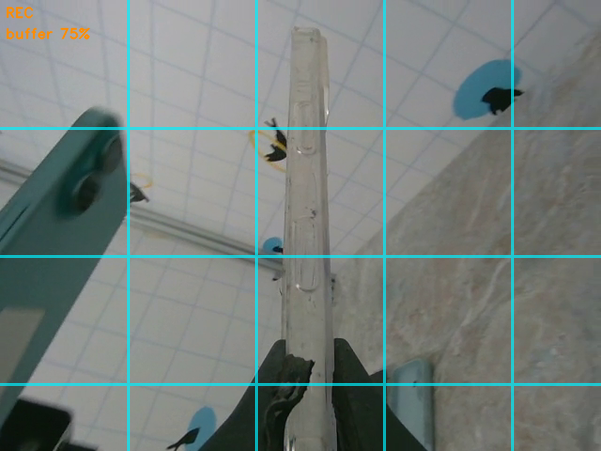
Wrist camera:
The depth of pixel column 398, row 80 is 46.1 cm.
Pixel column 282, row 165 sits 63.1 cm from the camera.
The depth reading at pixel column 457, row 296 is 41.1 cm.
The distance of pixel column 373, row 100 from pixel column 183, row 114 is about 29.6 cm.
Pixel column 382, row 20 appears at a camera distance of 40.7 cm.
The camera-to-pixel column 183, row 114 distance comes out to 57.8 cm.
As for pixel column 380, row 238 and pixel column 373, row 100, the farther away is pixel column 380, row 238.
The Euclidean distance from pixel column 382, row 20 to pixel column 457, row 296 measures 32.0 cm.
